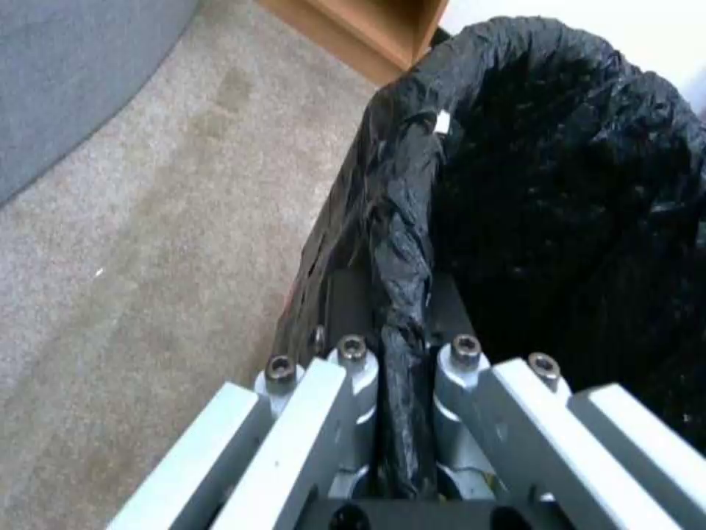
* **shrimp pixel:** Not visible.
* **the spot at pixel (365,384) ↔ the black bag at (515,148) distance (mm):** 141
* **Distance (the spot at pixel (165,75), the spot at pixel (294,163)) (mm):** 214
